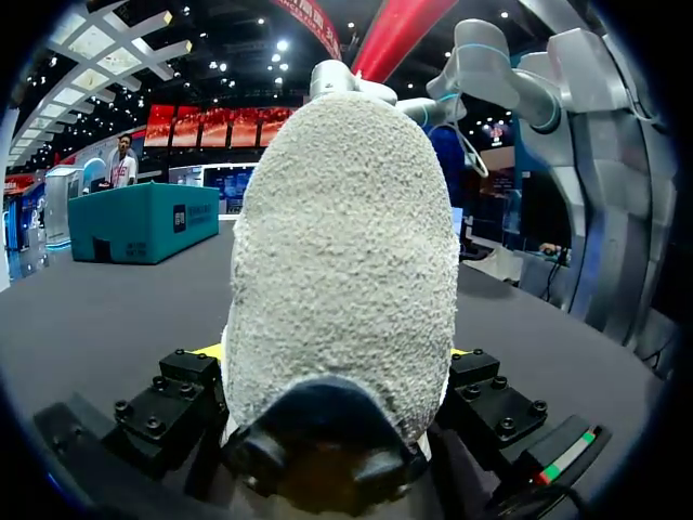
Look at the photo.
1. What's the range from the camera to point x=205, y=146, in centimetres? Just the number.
459.7
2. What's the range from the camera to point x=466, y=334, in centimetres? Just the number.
18.0
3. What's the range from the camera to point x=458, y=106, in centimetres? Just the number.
53.1
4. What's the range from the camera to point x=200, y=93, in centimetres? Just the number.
376.4
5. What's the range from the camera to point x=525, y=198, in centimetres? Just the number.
89.3
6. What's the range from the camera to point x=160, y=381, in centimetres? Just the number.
5.0
